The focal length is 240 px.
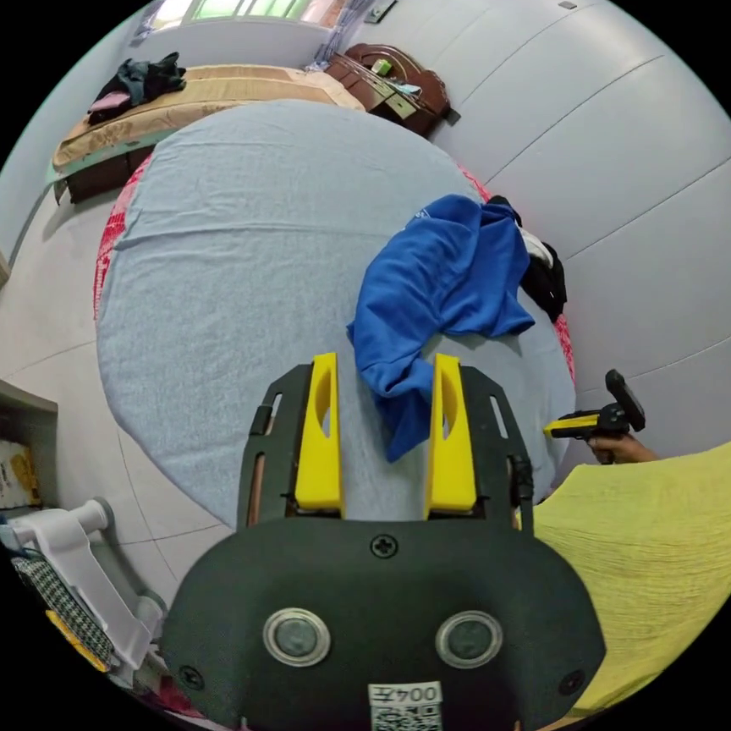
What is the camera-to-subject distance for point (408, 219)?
1.412 ft

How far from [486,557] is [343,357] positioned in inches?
9.92

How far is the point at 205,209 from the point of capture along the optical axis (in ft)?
0.81

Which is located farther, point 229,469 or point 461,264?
point 461,264

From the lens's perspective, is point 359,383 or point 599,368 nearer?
point 359,383

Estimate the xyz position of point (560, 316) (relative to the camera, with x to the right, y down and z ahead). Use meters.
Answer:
(0.745, -0.186, 0.706)

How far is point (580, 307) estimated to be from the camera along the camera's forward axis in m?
0.70

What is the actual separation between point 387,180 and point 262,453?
60.1 centimetres

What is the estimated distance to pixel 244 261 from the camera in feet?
0.85

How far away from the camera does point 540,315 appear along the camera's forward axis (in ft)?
1.95

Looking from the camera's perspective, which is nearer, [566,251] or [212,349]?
[212,349]

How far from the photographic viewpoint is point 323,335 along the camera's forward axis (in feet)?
0.91

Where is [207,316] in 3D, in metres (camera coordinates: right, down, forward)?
(-0.172, -0.052, 0.224)

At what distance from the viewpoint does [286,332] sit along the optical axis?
0.26 meters

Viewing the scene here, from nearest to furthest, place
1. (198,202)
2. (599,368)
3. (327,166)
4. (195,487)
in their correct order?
1. (195,487)
2. (198,202)
3. (327,166)
4. (599,368)

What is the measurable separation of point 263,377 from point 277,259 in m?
0.16

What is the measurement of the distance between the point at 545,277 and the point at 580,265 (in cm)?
33.6

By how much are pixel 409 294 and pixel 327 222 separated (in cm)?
18.3

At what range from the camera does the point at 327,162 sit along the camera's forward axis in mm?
388

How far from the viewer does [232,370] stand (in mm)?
223

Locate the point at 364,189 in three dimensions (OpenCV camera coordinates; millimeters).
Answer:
(-9, -358, 406)

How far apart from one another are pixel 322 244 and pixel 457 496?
1.140ft

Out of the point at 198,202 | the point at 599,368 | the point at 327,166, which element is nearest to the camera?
the point at 198,202
